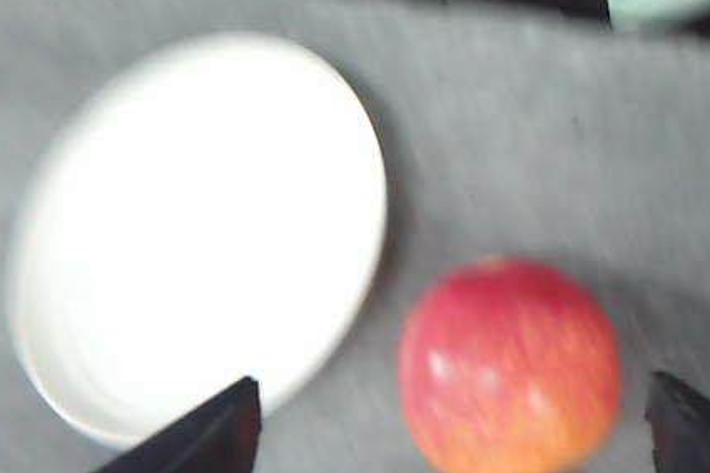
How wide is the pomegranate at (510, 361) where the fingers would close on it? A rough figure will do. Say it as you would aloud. three inches
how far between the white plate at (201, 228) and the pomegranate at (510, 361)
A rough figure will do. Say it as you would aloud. eight inches
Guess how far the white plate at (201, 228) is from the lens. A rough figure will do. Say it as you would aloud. fifteen inches
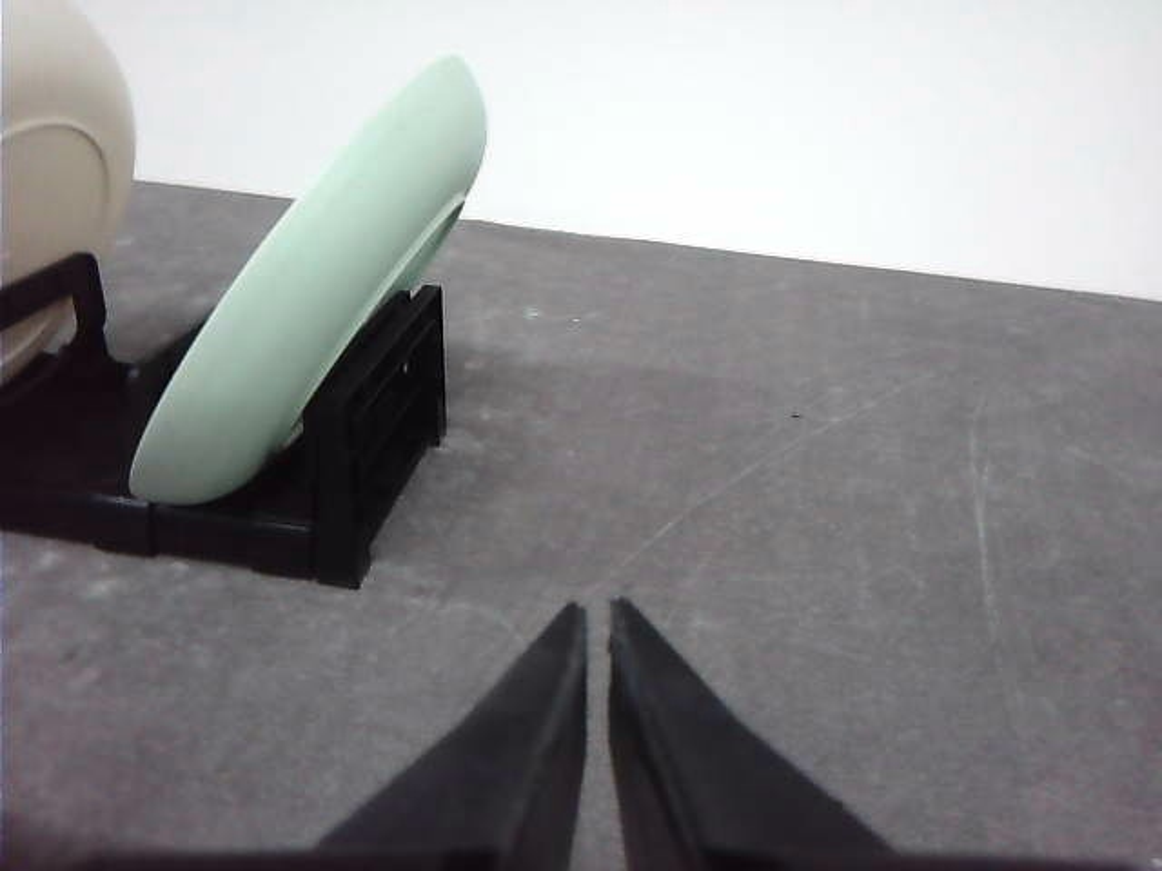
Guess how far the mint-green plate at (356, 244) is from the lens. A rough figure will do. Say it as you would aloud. nine inches
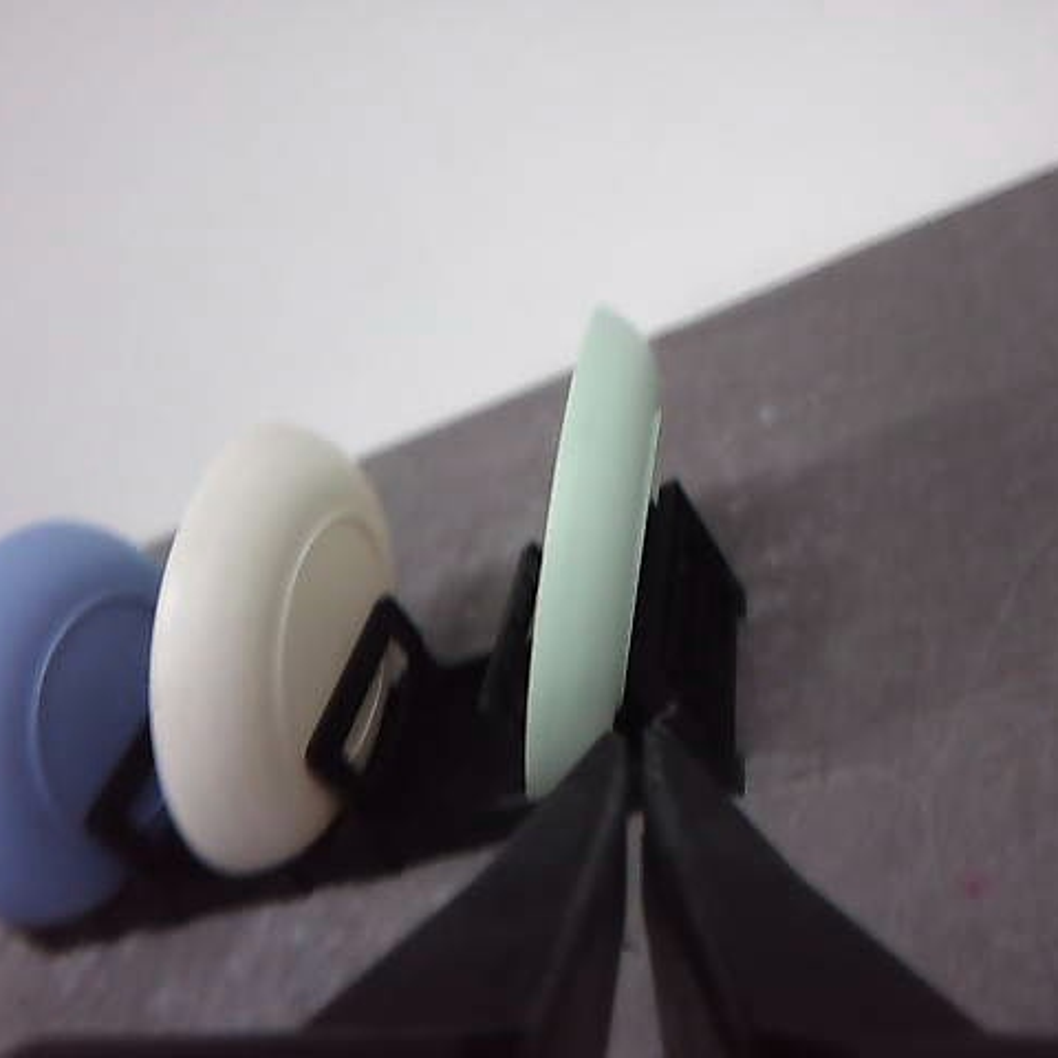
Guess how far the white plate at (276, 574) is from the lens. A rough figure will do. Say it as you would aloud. fifteen inches
